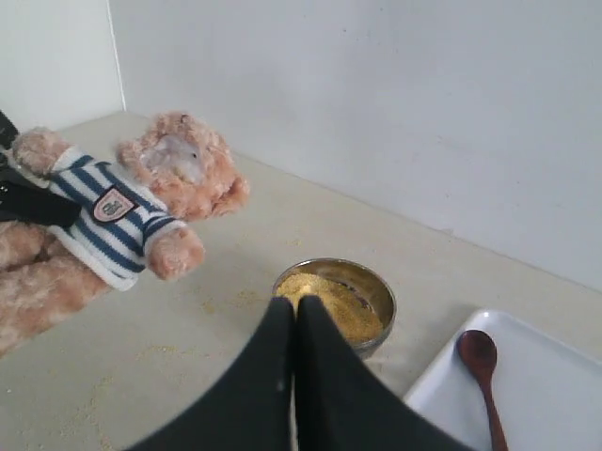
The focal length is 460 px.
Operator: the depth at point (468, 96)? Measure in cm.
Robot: 63.5 centimetres
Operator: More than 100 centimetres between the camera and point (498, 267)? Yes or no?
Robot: no
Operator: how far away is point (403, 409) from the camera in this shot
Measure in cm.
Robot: 7.1 centimetres
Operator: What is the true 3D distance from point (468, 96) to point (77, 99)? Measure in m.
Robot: 0.828 metres
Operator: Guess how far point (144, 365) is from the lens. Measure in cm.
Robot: 50.9 centimetres
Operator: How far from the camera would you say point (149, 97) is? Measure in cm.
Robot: 106.5 centimetres
